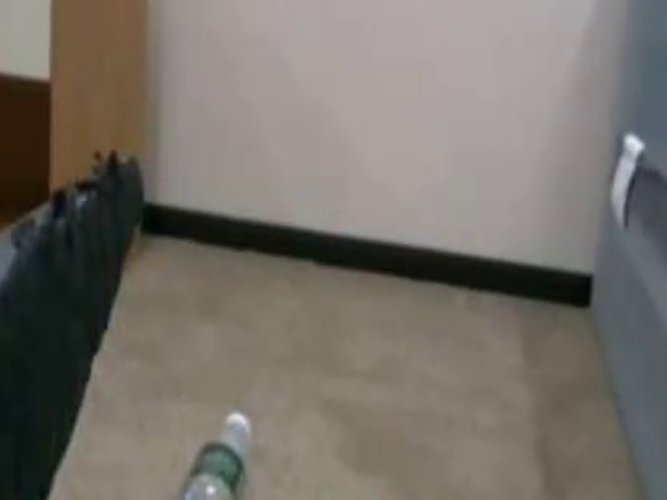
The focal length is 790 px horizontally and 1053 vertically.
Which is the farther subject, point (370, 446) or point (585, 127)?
point (585, 127)

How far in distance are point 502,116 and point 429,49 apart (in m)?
0.159

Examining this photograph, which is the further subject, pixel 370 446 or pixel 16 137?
pixel 16 137

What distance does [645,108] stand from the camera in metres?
1.204

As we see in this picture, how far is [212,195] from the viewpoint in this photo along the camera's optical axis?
1486mm

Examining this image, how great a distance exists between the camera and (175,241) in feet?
4.928

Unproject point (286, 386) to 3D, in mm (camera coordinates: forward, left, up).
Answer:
(1098, 60, -139)

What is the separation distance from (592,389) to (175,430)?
2.006ft

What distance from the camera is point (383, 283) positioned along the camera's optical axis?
1.426 metres

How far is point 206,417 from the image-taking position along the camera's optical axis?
1020 millimetres

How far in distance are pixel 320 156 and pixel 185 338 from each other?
0.398 meters

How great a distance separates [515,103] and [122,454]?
0.811m

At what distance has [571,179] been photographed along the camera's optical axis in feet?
4.573

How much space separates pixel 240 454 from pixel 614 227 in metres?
0.660

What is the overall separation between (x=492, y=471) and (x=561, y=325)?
0.441 metres

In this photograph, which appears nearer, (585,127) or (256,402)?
(256,402)

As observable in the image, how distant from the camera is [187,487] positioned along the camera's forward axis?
817 mm

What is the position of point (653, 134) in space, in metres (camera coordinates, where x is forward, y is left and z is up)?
(1.204, -0.510, 0.138)

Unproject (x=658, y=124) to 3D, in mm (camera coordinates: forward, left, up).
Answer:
(1199, -517, 149)

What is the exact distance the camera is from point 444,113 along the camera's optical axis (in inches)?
55.24

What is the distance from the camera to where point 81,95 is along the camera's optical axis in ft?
3.773
